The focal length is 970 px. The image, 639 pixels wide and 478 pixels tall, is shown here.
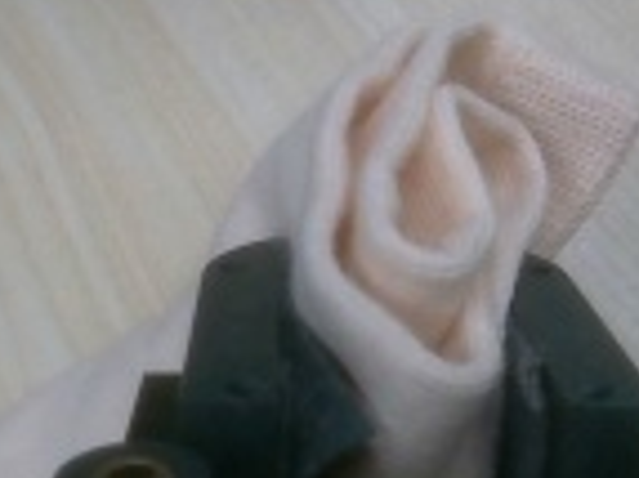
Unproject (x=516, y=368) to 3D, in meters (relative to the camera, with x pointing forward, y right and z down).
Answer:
(0.080, 0.016, 0.011)

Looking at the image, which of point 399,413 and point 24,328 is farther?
point 24,328

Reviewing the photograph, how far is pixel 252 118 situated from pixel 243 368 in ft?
0.330

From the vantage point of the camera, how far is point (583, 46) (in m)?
0.162

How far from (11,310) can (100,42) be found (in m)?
0.055

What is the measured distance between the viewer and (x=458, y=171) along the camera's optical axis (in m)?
0.092

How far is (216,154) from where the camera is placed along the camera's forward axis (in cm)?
16.8

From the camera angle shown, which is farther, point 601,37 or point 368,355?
point 601,37

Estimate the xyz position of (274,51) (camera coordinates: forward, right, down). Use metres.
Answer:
(0.175, -0.008, -0.034)

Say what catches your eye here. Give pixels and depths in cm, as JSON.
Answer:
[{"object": "rolled pale-pink cloth", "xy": [422, 234], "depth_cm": 9.2}]

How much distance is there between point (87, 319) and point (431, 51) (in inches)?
3.43

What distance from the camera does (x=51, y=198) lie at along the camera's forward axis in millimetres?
172

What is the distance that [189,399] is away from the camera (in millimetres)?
70

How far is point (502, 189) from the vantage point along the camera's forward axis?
96mm

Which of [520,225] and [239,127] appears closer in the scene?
[520,225]

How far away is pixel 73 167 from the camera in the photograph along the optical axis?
17.4cm

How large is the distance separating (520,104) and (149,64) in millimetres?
97

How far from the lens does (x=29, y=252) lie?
169 mm
